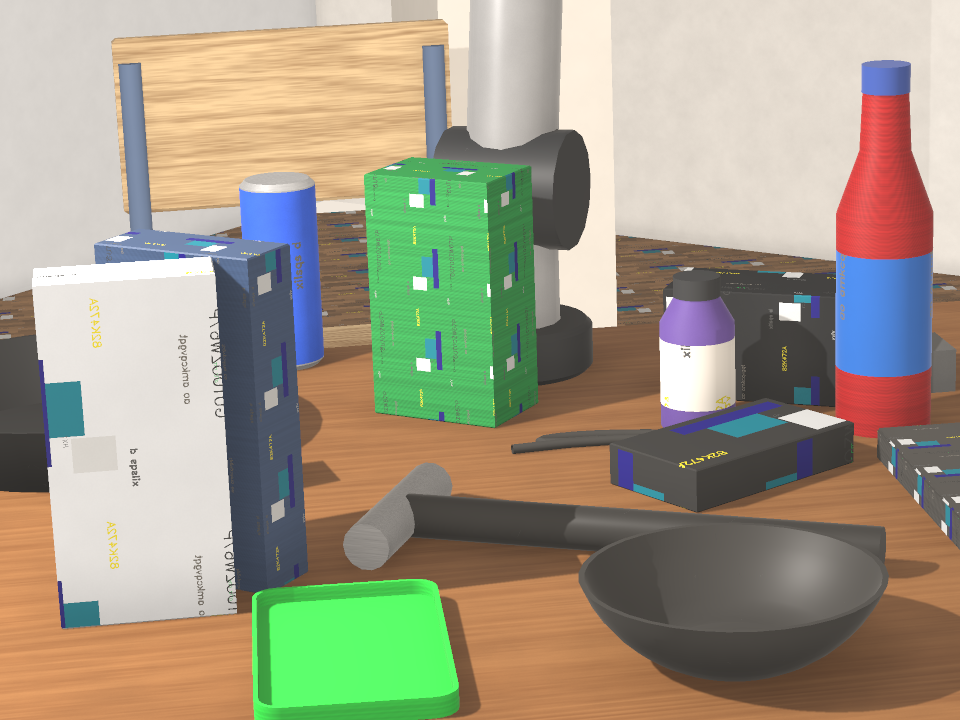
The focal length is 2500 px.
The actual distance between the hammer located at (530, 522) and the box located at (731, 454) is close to 0.15 m.
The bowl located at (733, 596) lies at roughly 1.28 m from the camera.
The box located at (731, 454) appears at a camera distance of 1.46 m.
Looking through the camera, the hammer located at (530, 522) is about 1.38 m away.
